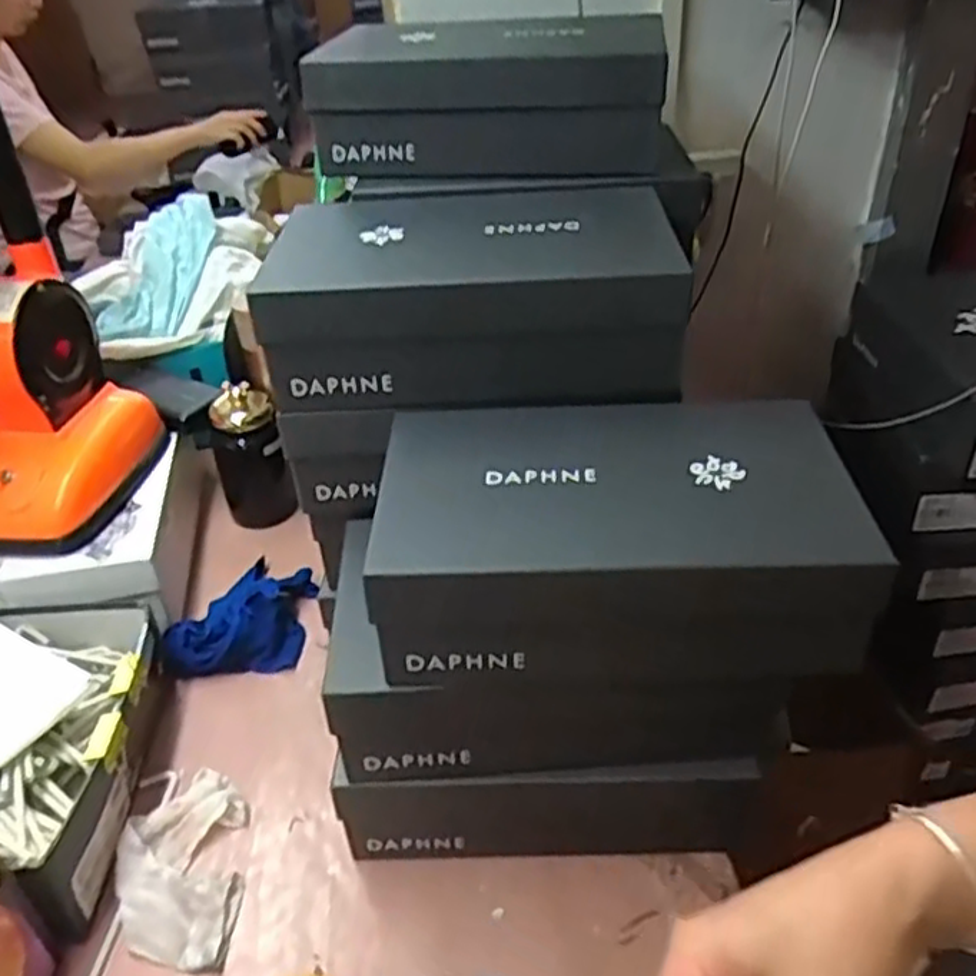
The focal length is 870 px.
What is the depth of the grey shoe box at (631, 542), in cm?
58.1
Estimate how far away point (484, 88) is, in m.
0.723
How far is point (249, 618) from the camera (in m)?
0.838
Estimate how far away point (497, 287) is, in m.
0.625
